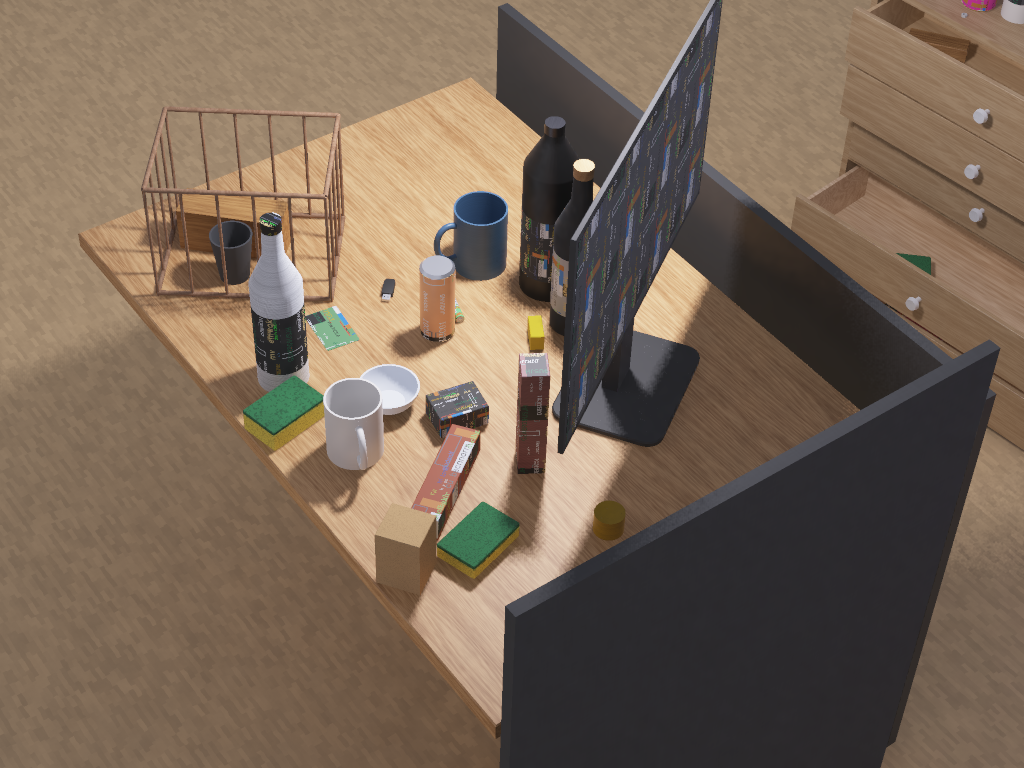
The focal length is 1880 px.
The USB stick seen at (388, 289) vs the surface at (118, 402), which is nearer the lens?
Answer: USB stick seen at (388, 289)
distance from camera to the bottle seen at (544, 206) in m?
Answer: 2.79
Depth of the can seen at (437, 298) from the viewer in m?
Answer: 2.78
I need to know if the mug seen at (354, 423) is closer than 2 m to the camera. Write 1 for yes and 0 for no.
Answer: 0
The surface at (172, 238) — depth in m?
Answer: 2.99
Need depth of the surface at (618, 296) from the camera. Use m.
Answer: 2.54
What is the depth value of the surface at (274, 408) in m?
Answer: 2.68
What distance is the surface at (467, 239) from the camera at in m?
Answer: 2.90
